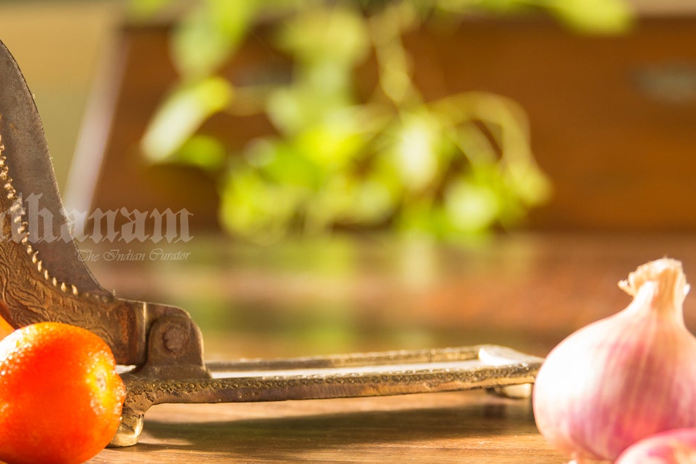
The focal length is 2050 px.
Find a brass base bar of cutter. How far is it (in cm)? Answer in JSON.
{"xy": [329, 379], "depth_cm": 88.5}
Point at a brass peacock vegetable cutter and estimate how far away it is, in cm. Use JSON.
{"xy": [60, 268], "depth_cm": 86.6}
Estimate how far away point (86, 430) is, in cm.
79.0
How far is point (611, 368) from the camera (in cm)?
76.1
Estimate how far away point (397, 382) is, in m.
0.891
